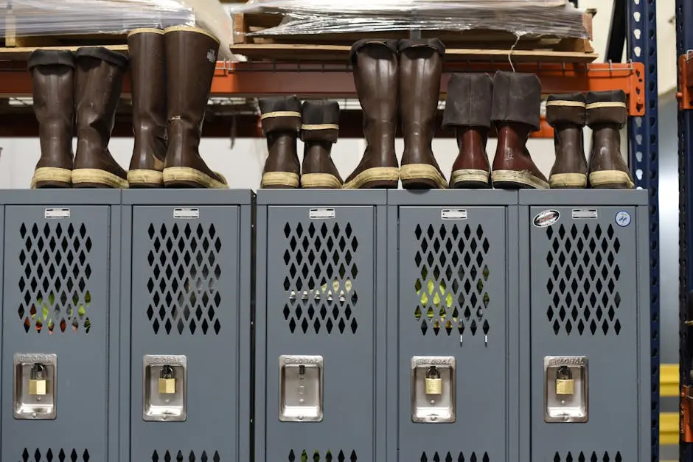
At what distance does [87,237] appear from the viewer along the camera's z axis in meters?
1.77

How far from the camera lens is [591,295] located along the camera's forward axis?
1.77 metres

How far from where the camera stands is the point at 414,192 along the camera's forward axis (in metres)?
1.77

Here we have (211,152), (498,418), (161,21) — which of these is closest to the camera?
(498,418)

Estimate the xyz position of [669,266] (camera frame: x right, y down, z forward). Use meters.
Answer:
(1.86, 0.20, 3.51)

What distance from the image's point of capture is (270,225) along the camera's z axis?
5.80 feet

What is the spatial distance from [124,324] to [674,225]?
3.05 meters

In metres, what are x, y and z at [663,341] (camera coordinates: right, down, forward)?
(1.80, 0.63, 3.46)

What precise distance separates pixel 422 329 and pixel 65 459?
3.59 ft

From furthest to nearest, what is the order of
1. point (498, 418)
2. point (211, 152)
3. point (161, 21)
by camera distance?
point (211, 152)
point (161, 21)
point (498, 418)

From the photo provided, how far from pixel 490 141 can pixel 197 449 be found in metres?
2.64

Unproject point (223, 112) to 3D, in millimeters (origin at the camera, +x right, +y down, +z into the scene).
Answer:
(-631, -610, 3127)

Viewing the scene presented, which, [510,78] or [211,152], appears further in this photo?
[211,152]

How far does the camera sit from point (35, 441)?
1.75 meters

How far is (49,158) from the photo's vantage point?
1822 millimetres

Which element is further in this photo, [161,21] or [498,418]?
[161,21]

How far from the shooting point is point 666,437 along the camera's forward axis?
288cm

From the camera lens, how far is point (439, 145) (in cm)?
378

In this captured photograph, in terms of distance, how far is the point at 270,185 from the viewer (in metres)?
1.85

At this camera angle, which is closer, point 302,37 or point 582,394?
point 582,394

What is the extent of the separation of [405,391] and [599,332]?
23.0 inches

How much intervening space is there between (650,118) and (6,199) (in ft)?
7.08

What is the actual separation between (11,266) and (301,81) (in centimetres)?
116
